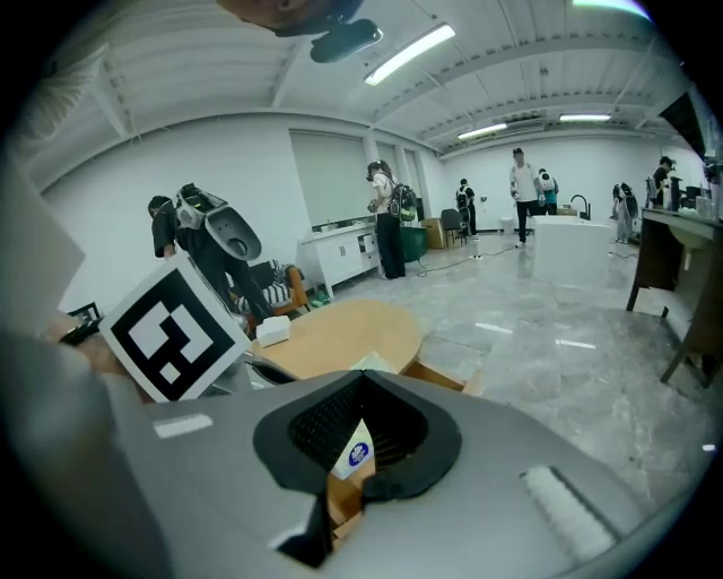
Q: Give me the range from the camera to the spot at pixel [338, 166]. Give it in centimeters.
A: 251.3 centimeters
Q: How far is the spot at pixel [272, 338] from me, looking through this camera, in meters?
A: 0.499 meters
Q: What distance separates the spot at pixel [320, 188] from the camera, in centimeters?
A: 237.8 centimeters
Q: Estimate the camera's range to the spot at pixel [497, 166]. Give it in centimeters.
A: 308.7 centimeters
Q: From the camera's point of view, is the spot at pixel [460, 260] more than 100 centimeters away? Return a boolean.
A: True
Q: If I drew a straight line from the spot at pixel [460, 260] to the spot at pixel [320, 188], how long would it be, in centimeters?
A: 239.2 centimeters
